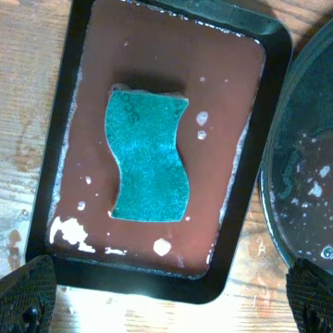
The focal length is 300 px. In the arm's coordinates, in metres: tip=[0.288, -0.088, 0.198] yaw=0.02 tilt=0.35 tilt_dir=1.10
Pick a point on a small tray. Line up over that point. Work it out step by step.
Small tray: pixel (64, 166)
Going straight down, the gripper lands at: (137, 175)
Offset right in the image ≈ -0.068 m
Offset up in the image ≈ 0.005 m
Image right, in the arm's axes = (cos(yaw), sin(yaw)) = (cos(0.02), sin(0.02)) = (1.000, 0.020)
Image up, in the arm's axes = (-sin(yaw), cos(yaw)) = (-0.020, 1.000)
Move = offset right * image right + offset up * image up = -0.068 * (1.000, 0.020) + 0.005 * (-0.020, 1.000) = (-0.068, 0.004) m
Goal = tip + move = (0.288, -0.088) + (-0.068, 0.004) = (0.220, -0.084) m
Length of the move = sqrt((-0.068)^2 + 0.004^2) = 0.068 m
Lined up before moving (within 0.02 m)? 0.068 >= 0.02, so no
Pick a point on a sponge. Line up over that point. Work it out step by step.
Sponge: pixel (150, 152)
Going straight down, the gripper lands at: (137, 175)
Offset right in the image ≈ 0.011 m
Offset up in the image ≈ 0.022 m
Image right, in the arm's axes = (cos(yaw), sin(yaw)) = (cos(0.02), sin(0.02)) = (1.000, 0.020)
Image up, in the arm's axes = (-sin(yaw), cos(yaw)) = (-0.020, 1.000)
Move = offset right * image right + offset up * image up = 0.011 * (1.000, 0.020) + 0.022 * (-0.020, 1.000) = (0.011, 0.022) m
Goal = tip + move = (0.288, -0.088) + (0.011, 0.022) = (0.299, -0.066) m
Length of the move = sqrt(0.011^2 + 0.022^2) = 0.025 m
Lined up before moving (within 0.02 m)? 0.025 >= 0.02, so no
